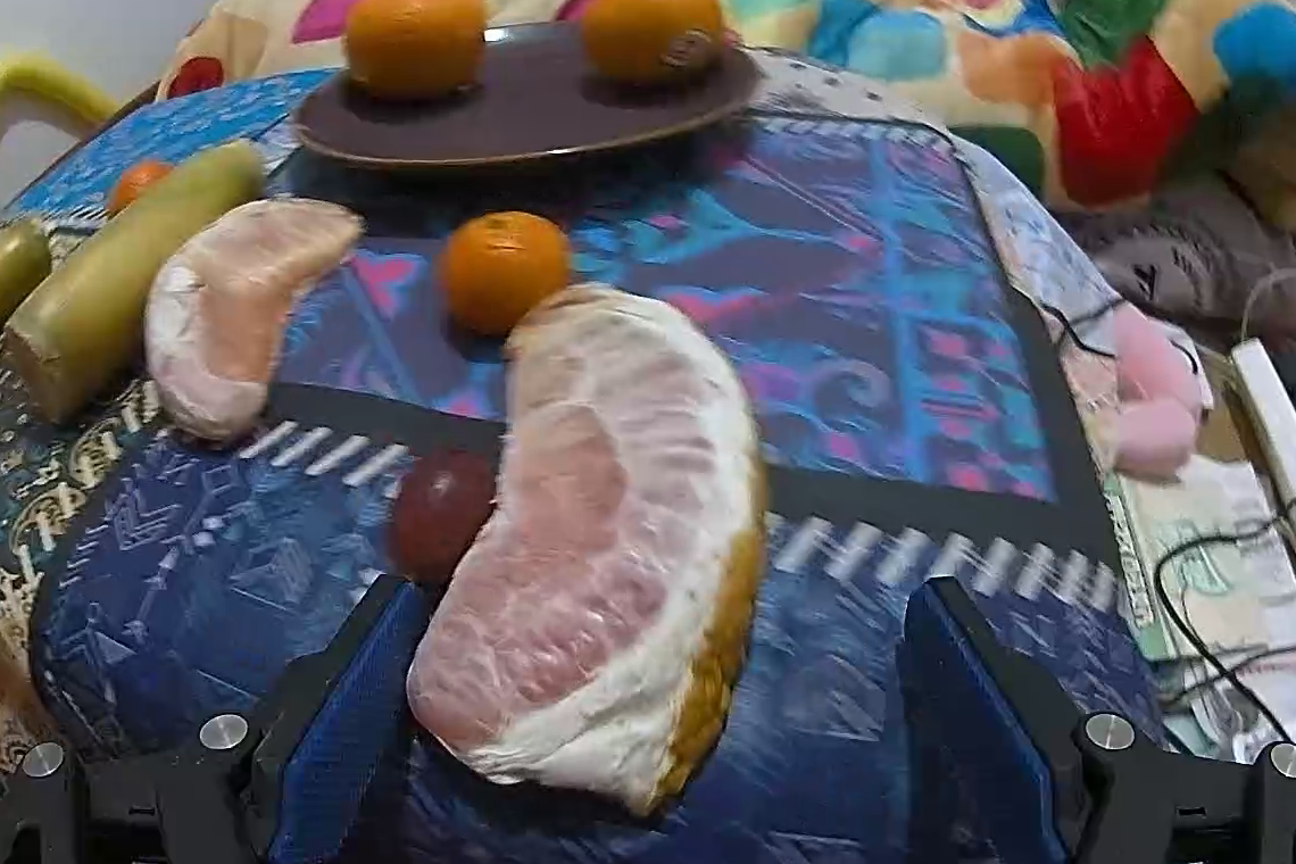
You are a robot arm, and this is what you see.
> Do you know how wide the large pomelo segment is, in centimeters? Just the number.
5
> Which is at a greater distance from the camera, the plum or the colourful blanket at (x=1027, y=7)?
colourful blanket
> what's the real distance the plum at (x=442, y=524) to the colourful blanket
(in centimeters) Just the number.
78
